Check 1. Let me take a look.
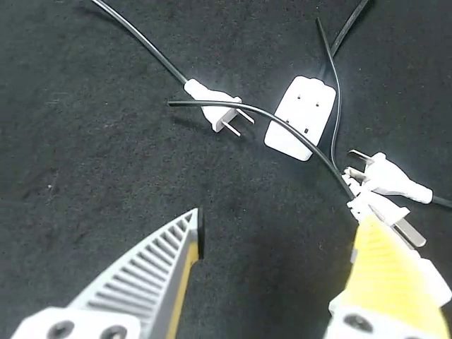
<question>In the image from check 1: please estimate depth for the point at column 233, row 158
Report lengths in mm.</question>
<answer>199</answer>
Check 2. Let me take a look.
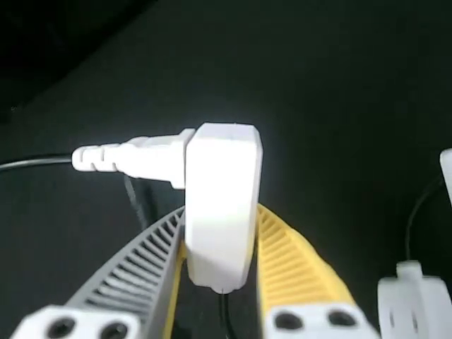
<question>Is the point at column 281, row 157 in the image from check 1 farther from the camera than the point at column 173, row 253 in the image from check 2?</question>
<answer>Yes.</answer>
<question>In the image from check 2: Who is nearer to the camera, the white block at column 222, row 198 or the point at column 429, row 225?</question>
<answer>white block at column 222, row 198</answer>
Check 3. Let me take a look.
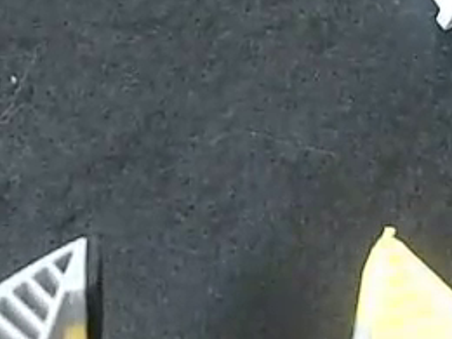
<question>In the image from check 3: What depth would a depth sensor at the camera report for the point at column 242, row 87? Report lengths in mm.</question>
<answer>191</answer>
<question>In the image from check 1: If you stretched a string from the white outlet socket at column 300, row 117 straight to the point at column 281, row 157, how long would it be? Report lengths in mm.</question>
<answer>28</answer>
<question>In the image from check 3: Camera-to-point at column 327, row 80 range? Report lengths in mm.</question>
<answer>193</answer>
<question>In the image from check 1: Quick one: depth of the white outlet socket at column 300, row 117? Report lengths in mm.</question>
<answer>186</answer>
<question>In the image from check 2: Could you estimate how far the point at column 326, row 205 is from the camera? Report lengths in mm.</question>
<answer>190</answer>
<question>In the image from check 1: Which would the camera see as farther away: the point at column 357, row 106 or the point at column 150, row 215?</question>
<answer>point at column 357, row 106</answer>
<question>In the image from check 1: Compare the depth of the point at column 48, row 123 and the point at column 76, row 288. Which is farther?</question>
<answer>point at column 48, row 123</answer>
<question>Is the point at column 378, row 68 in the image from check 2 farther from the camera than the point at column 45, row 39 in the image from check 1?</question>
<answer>No.</answer>
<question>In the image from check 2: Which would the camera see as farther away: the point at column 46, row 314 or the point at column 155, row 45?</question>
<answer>point at column 155, row 45</answer>
